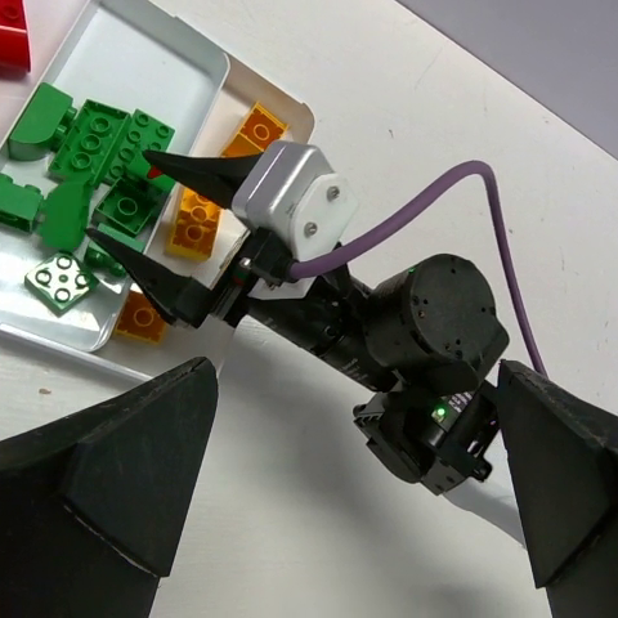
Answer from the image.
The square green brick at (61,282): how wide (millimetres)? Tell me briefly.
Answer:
Close to 33 millimetres.
